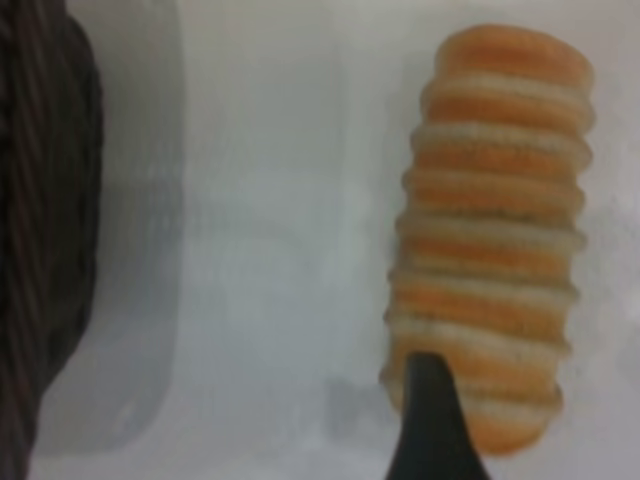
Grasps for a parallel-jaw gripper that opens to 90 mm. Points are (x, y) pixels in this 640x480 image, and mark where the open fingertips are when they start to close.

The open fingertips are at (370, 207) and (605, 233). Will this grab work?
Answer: Yes

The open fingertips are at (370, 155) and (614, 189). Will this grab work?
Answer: Yes

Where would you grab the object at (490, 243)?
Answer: [[364, 221], [607, 258]]

